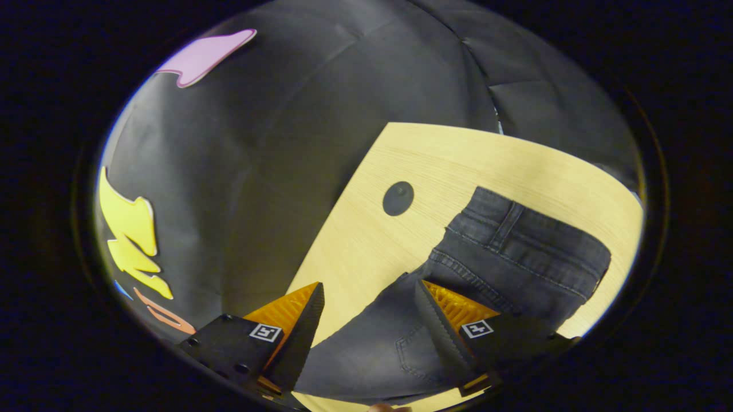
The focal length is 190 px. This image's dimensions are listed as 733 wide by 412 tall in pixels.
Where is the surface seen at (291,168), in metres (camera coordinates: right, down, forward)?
(-0.122, -0.078, 0.273)

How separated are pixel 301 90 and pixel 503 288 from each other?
365mm

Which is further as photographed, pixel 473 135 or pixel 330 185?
pixel 330 185

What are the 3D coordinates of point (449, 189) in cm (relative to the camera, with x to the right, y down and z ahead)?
(9.5, -2.8, 19.6)

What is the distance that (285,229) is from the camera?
318mm

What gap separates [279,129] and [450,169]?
24.8 centimetres

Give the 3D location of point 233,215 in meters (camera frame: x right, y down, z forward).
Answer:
(-0.214, 0.009, 0.238)

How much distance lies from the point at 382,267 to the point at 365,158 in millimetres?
239

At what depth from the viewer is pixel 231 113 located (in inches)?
6.52

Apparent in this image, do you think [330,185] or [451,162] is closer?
[451,162]

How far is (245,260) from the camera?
28.7 cm

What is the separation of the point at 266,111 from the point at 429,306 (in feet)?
1.04

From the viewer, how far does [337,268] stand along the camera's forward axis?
0.29 meters

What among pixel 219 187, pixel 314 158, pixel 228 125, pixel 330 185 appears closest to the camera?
pixel 228 125

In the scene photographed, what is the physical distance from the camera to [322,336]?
25.9 centimetres

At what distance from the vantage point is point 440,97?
0.30 meters

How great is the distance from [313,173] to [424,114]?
268mm

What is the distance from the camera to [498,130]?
47.3 centimetres

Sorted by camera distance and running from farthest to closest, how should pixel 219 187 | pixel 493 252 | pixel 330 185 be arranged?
pixel 330 185, pixel 219 187, pixel 493 252

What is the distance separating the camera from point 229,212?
0.23 metres

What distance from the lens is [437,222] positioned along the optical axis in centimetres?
19.4

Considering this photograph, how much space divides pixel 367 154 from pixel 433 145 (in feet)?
0.50

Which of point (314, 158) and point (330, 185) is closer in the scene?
point (314, 158)
